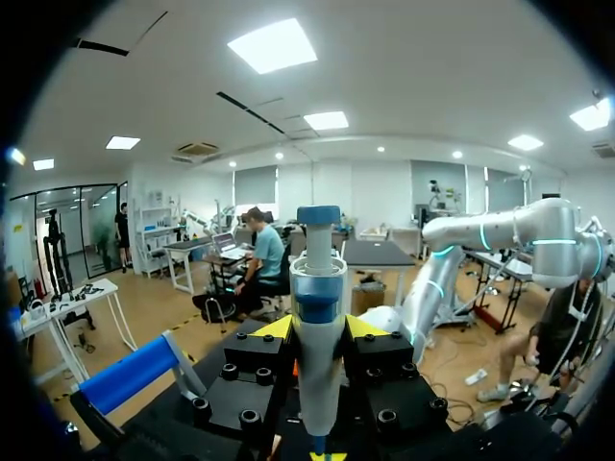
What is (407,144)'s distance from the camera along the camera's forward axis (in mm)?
3501

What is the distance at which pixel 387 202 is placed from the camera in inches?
195.78

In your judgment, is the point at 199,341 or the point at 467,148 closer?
the point at 199,341

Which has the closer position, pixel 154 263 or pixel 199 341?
pixel 199 341

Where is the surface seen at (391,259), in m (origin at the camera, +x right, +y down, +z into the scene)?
(0.723, 0.190, 1.893)

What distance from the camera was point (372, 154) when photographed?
14.666ft

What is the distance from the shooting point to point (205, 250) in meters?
4.713

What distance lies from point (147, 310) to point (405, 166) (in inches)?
241.90

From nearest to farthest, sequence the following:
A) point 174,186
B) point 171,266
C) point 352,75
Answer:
point 352,75 < point 171,266 < point 174,186

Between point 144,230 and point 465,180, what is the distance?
797.6cm

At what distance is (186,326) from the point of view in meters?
1.876

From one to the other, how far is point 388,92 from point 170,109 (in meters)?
2.667

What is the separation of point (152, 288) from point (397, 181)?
5965 mm

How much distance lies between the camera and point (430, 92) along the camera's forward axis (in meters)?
1.618

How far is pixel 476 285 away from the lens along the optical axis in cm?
272.3

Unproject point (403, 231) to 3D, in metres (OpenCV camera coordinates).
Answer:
(2.183, -0.211, 4.880)

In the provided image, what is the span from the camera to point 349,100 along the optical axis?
2.118 metres
